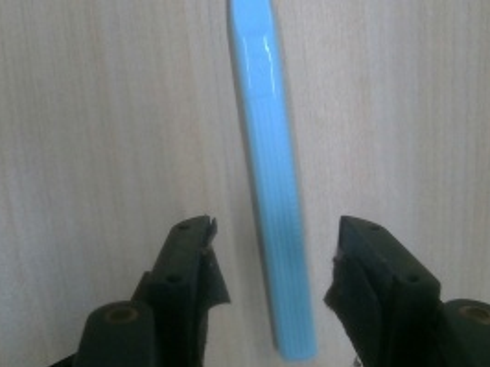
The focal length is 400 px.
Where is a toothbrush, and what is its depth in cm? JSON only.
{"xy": [260, 74], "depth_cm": 12.3}
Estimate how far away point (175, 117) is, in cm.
12.8
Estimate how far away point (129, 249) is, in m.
0.136
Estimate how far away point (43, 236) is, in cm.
13.3
